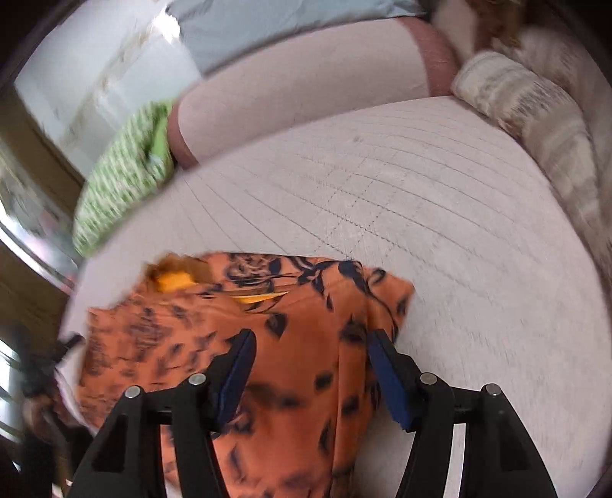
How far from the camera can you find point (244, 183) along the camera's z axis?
0.385 metres

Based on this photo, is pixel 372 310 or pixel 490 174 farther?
pixel 490 174

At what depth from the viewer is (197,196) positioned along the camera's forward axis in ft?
1.434

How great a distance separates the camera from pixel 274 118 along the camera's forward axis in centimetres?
45.7

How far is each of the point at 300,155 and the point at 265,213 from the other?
138 millimetres

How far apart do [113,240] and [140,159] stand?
268 millimetres

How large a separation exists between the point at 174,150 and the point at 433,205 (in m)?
0.667

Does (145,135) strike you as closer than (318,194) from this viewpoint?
No

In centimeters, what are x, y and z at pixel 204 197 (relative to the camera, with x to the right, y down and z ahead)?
(-20.5, -13.8, 41.7)

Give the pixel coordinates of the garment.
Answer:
(244, 326)

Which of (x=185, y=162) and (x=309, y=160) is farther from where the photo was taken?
(x=185, y=162)

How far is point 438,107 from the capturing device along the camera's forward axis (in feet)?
1.094

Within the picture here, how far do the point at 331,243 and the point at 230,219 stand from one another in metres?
0.176

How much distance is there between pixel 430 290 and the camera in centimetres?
18.0

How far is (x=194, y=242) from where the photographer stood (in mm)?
343

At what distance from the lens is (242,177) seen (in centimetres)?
40.1

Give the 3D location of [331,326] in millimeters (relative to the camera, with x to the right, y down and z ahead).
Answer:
(14, 39, 154)

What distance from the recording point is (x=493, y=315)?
0.480 feet
